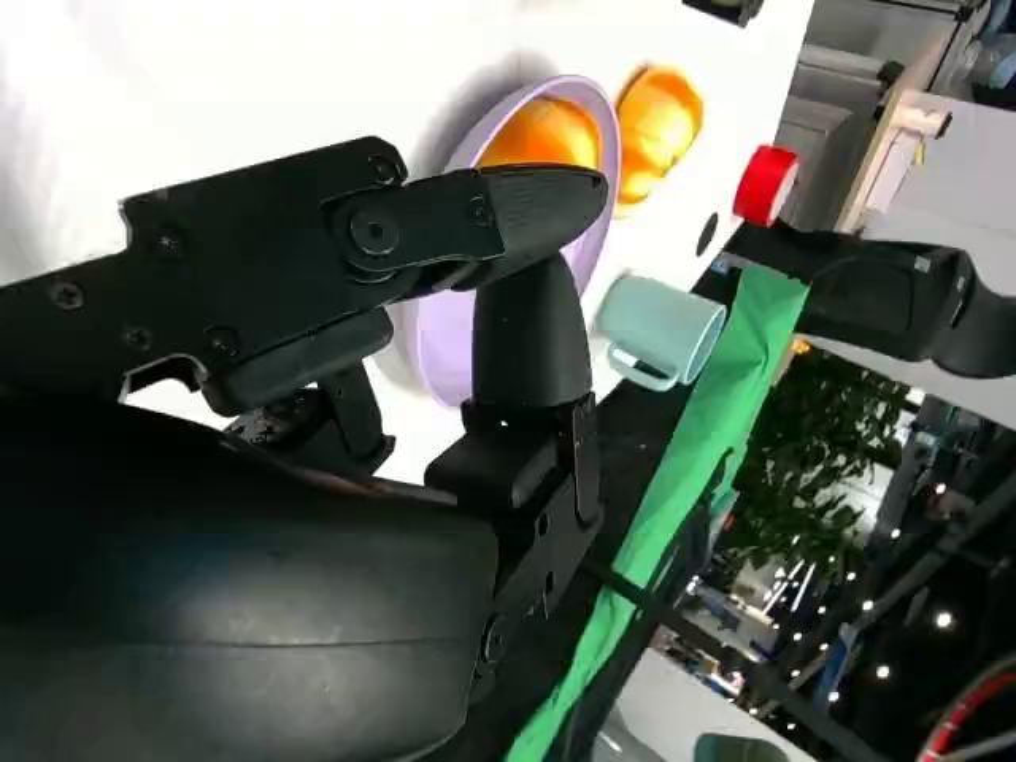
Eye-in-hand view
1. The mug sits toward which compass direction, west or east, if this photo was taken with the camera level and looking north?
east
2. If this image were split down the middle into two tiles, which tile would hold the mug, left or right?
right
